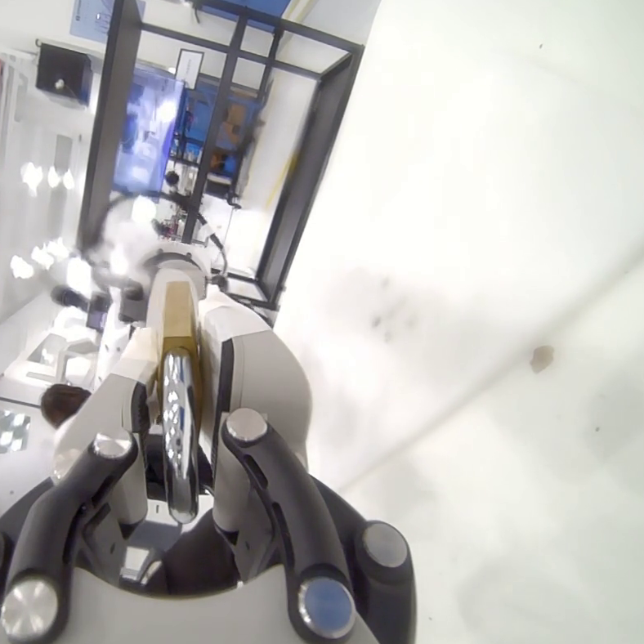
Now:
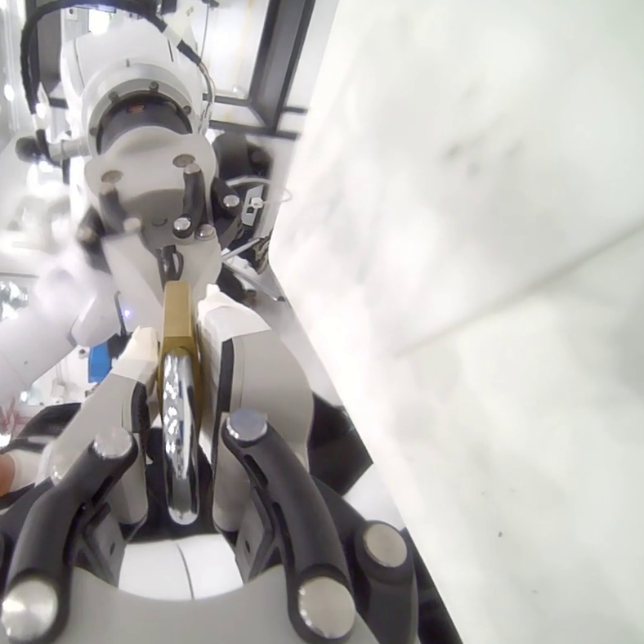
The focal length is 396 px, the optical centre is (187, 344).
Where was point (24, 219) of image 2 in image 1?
[45, 353]
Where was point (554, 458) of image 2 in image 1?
[459, 581]
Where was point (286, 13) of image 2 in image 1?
[288, 218]
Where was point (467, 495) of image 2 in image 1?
hidden
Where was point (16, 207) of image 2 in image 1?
[40, 342]
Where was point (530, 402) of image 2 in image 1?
[438, 529]
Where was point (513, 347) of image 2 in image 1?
[424, 479]
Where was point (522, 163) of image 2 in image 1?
[421, 331]
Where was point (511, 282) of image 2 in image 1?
[419, 423]
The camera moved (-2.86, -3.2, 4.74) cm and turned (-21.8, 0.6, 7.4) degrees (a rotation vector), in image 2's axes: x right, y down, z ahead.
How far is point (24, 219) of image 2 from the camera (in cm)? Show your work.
Match in image 1: (45, 353)
Lens distortion: small
Corrected for the turn = (45, 353) rotated by (21.8, -0.6, -7.4) degrees = (24, 217)
Disparity in y = 217 - 219 = -2 px, too small to triangulate
Depth ≈ 505.1 cm
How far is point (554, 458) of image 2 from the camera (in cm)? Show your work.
Match in image 1: (459, 581)
Lens distortion: too large to triangulate
Depth ≈ 18.2 cm
